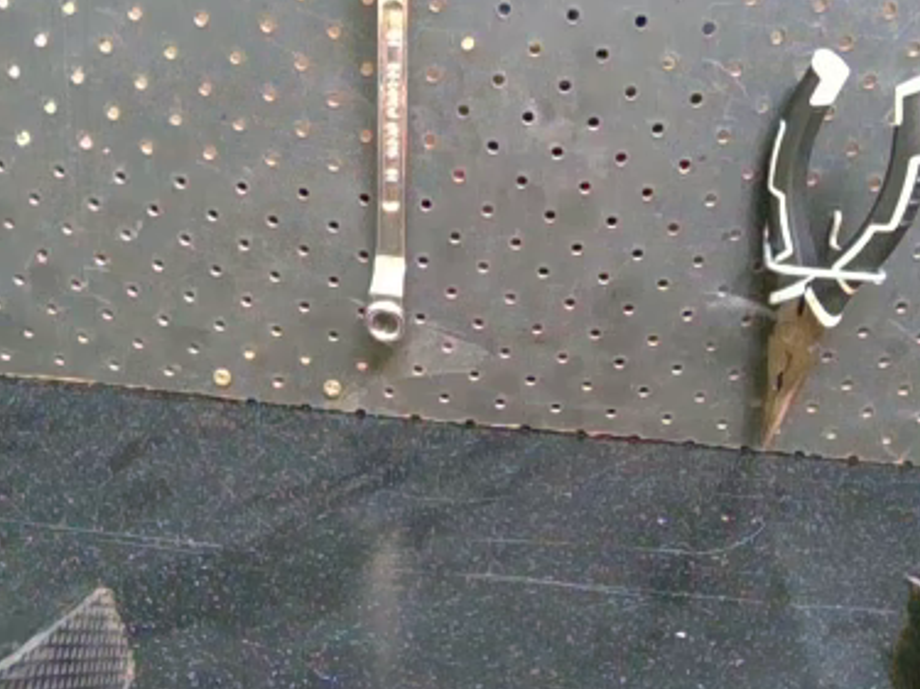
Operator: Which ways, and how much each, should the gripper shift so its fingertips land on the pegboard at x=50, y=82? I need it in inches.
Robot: Left 7.7 in, up 0.9 in and forward 9.9 in
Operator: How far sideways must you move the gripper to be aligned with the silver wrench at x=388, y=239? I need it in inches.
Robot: Left 2.3 in
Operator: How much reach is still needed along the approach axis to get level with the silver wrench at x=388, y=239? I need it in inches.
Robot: 9.8 in
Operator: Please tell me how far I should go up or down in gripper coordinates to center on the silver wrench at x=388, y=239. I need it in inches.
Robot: Down 1.6 in
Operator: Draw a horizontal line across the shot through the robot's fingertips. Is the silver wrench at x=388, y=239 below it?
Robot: No
